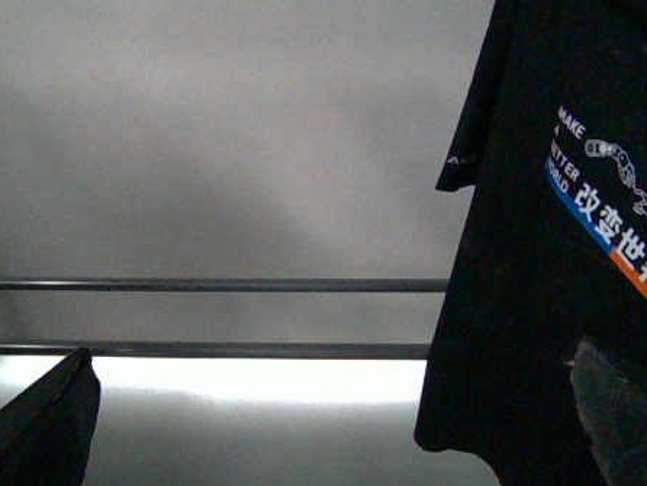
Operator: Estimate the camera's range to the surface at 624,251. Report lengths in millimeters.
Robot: 546
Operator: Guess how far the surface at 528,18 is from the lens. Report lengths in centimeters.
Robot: 60.1
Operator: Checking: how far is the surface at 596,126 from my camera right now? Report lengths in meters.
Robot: 0.552
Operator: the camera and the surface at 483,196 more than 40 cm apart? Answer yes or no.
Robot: Yes
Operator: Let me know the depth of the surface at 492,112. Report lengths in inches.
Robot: 26.5
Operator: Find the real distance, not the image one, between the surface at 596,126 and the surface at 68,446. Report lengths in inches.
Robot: 22.3
